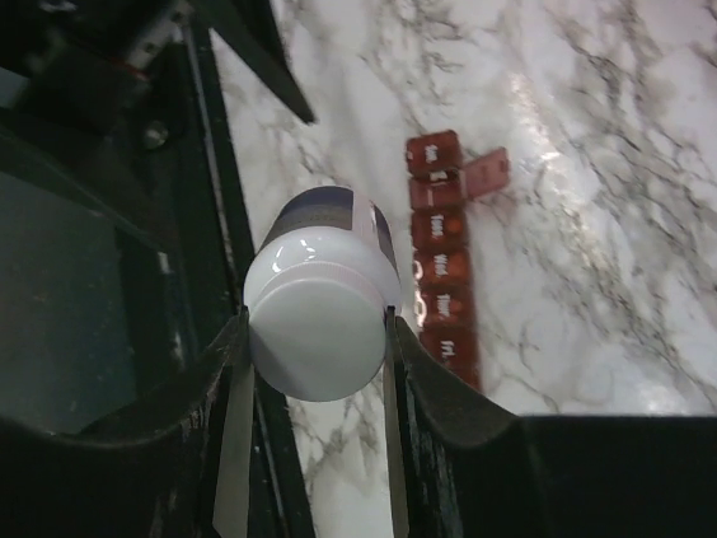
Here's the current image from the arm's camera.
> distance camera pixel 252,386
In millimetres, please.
Maybe 113 millimetres.
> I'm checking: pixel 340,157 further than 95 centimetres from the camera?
no
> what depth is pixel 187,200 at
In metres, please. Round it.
The camera is 0.48 metres from pixel 187,200.
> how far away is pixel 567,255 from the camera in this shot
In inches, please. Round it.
Around 13 inches.
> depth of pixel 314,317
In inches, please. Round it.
About 5 inches from the camera.
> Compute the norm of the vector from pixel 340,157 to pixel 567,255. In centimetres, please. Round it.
Best guess: 20 centimetres.
